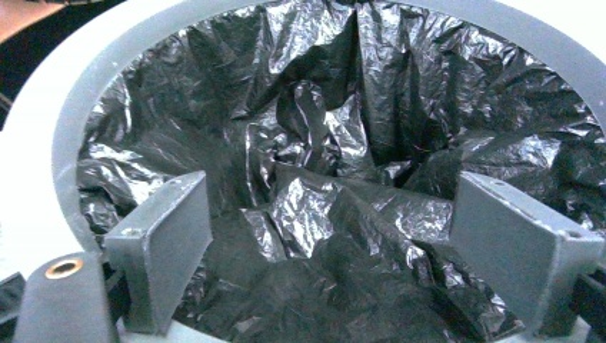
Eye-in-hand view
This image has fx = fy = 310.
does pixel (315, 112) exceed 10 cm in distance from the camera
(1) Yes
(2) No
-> 1
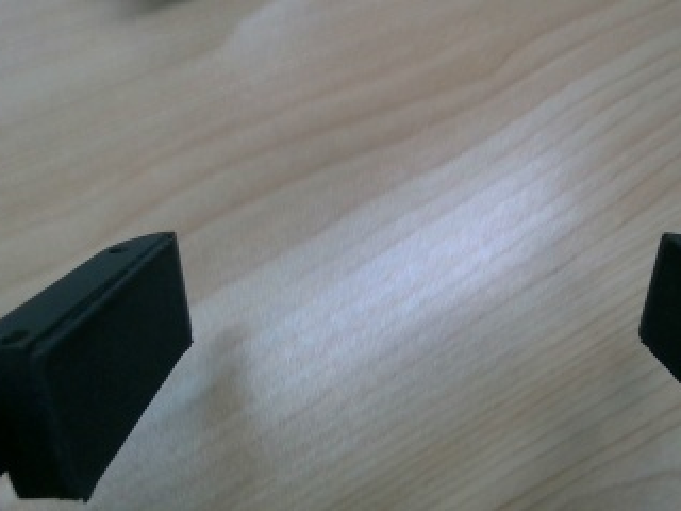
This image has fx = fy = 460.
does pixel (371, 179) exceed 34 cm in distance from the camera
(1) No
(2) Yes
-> 1
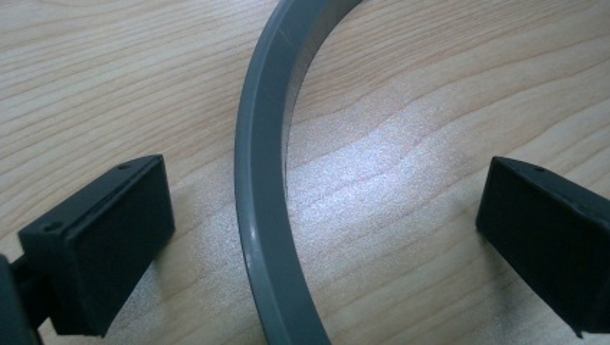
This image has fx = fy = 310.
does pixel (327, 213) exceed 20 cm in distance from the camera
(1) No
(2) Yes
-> 1
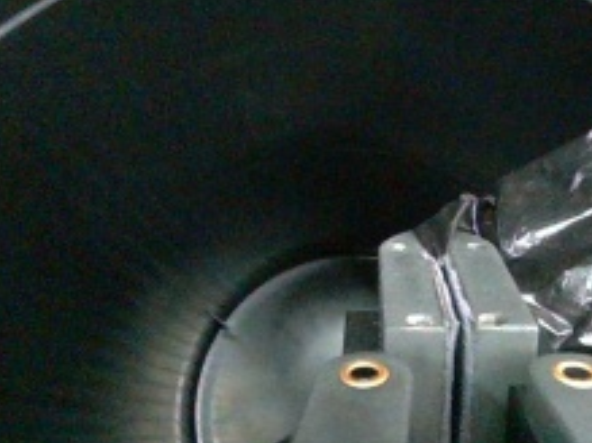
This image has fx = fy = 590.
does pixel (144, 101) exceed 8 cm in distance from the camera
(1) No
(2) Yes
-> 2
